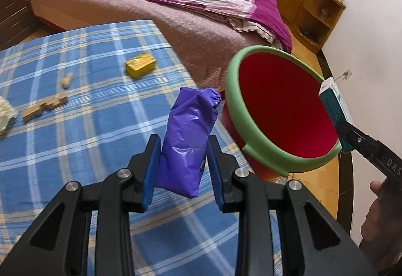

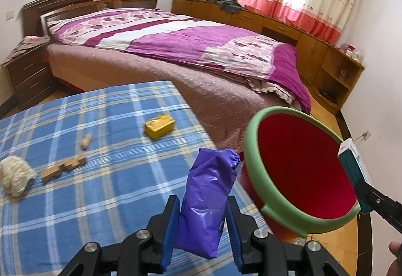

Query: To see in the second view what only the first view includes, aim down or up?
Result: Down
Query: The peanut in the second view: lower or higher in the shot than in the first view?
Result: Lower
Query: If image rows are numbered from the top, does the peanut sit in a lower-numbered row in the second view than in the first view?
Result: No
